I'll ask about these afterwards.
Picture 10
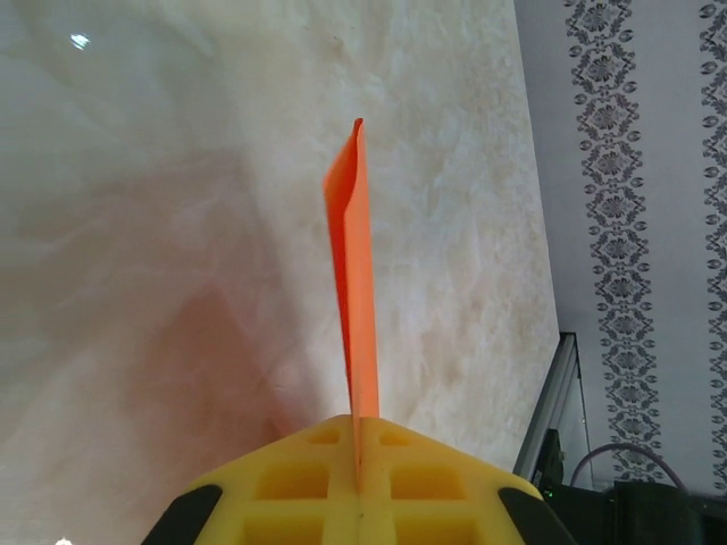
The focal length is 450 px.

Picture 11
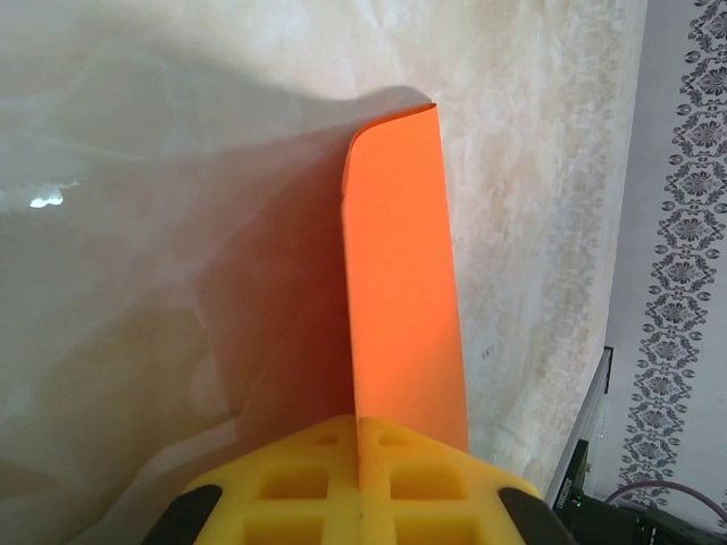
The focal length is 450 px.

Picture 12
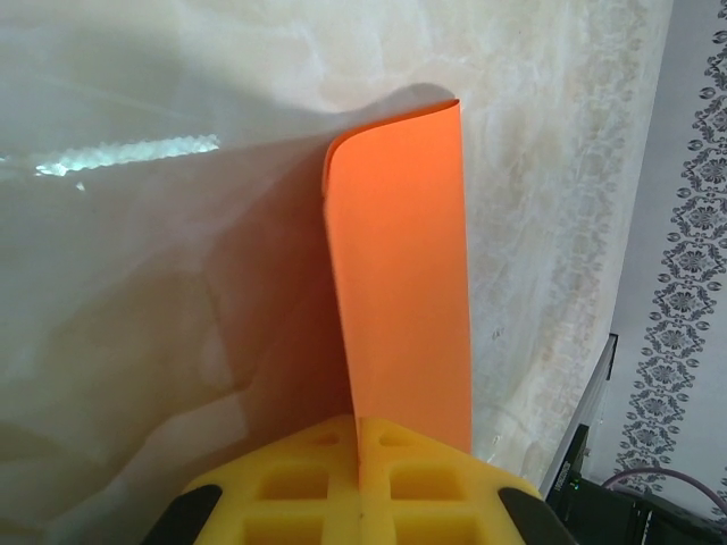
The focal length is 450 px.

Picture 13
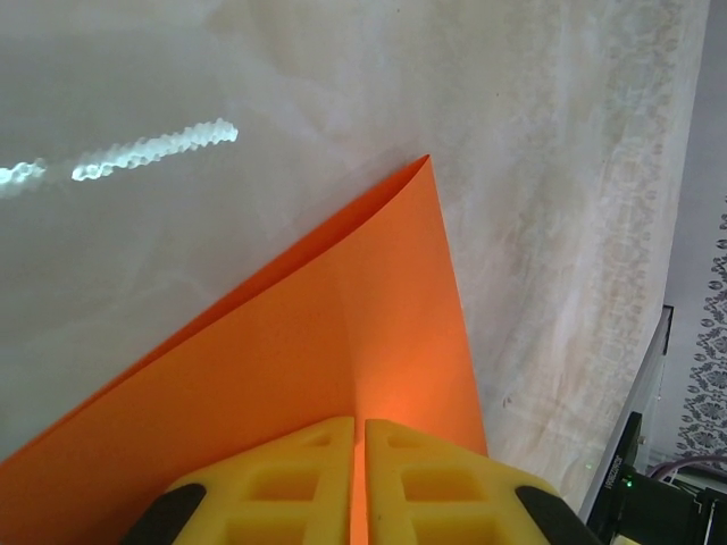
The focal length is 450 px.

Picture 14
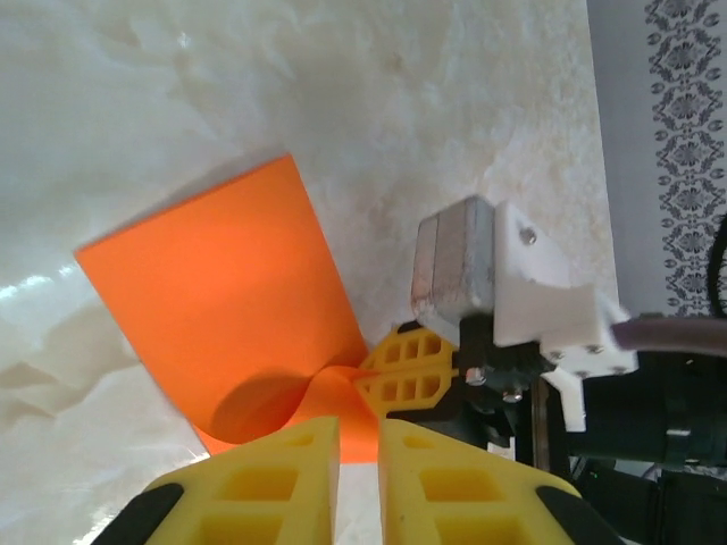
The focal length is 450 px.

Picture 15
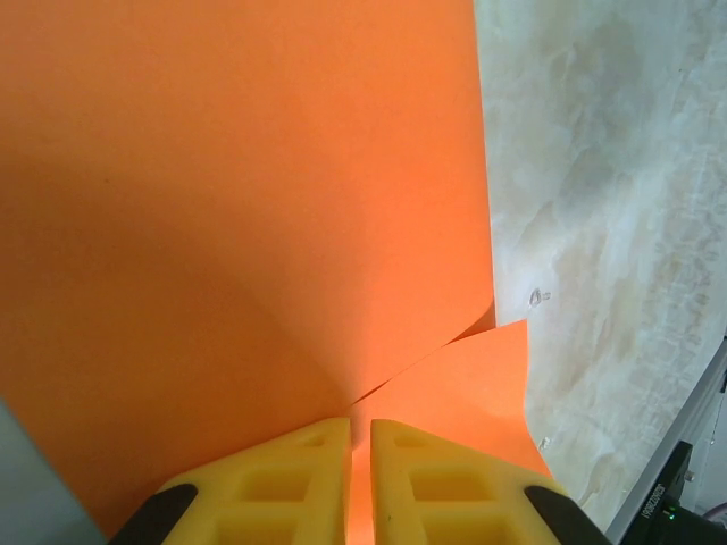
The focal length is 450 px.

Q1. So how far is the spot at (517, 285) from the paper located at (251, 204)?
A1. 92 millimeters.

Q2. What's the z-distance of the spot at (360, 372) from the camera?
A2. 90 millimeters.

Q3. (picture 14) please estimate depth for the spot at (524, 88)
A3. 382 millimeters.

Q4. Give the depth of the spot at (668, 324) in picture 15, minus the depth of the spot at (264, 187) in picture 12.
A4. 209 millimeters.

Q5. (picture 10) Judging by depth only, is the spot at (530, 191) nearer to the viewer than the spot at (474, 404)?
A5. No.

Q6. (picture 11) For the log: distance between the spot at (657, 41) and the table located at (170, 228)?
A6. 672 millimeters.

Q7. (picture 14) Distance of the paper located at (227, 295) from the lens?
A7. 180 millimeters.

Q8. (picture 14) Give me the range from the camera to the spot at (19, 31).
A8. 131 millimeters.

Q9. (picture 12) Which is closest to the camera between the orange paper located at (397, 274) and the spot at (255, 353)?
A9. The spot at (255, 353).

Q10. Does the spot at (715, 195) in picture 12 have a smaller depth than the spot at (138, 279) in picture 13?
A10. No.

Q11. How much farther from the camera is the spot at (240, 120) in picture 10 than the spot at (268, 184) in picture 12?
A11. 88 millimeters.

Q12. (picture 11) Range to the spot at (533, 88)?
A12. 196 millimeters.

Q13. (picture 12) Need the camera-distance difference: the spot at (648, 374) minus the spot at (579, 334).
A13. 294 millimeters.

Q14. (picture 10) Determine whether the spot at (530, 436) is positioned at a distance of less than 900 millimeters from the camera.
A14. Yes.

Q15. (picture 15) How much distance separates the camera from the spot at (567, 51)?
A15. 122 millimeters.

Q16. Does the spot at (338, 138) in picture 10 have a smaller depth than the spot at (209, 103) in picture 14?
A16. No.

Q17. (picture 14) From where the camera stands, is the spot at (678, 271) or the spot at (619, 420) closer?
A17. The spot at (619, 420).

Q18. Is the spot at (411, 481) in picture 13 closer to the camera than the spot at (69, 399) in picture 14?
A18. Yes.

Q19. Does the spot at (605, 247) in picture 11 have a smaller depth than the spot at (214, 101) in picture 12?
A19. No.

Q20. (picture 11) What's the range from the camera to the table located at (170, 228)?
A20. 67 millimeters.

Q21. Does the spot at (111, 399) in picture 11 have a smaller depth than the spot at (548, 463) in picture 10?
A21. Yes.

